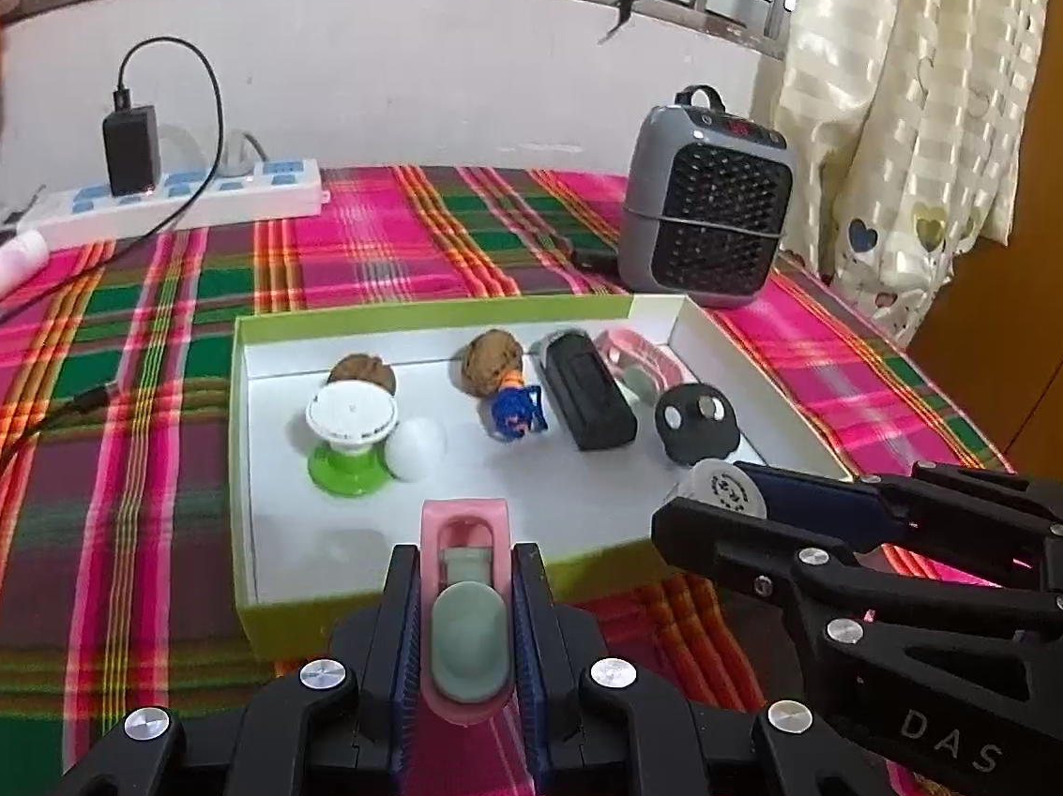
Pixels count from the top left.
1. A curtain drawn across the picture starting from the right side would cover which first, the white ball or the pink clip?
the pink clip
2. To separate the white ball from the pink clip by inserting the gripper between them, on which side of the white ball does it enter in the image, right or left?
right
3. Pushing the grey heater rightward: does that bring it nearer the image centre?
no
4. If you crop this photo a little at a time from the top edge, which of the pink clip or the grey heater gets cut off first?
the grey heater
